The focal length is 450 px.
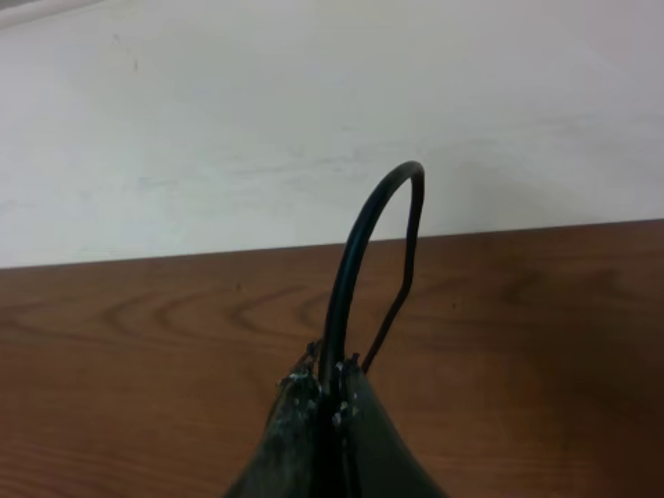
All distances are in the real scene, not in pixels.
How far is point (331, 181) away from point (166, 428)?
0.337m

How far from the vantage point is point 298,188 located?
21.12 inches

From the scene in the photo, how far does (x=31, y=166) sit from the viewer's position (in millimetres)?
552

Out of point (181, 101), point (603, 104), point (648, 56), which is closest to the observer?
point (648, 56)

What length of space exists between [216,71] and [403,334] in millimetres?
335

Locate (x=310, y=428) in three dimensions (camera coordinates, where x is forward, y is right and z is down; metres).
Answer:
(0.074, -0.004, 0.029)

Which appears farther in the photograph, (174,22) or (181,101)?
(181,101)

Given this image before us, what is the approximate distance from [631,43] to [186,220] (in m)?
0.517

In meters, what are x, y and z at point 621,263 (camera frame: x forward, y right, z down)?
(0.493, 0.312, 0.016)

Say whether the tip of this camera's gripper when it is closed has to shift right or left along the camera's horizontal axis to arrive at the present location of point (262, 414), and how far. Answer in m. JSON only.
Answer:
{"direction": "left", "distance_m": 0.072}

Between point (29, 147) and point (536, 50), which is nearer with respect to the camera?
point (536, 50)

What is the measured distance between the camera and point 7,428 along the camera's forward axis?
548 mm

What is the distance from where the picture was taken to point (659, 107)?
0.414 meters

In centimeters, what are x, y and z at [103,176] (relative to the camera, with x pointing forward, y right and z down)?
(55.2, -28.9, -9.1)

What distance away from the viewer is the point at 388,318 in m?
0.518

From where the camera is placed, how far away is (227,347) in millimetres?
546

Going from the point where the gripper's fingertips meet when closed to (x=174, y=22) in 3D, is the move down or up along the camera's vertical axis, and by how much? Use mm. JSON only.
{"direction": "up", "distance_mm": 235}

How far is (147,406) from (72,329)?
0.199 m

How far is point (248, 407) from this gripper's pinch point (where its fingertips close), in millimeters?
430

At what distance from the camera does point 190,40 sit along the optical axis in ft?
1.319

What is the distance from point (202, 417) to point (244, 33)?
0.398 m

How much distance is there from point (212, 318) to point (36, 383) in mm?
255

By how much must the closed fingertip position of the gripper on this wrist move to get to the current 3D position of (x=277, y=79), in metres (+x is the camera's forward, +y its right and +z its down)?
(0.331, -0.049, -0.196)

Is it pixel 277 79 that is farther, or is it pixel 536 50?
pixel 277 79

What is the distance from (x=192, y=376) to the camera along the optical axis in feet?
1.742

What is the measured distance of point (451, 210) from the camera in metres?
0.542

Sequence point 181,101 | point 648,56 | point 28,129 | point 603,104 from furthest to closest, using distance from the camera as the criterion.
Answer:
point 28,129
point 181,101
point 603,104
point 648,56
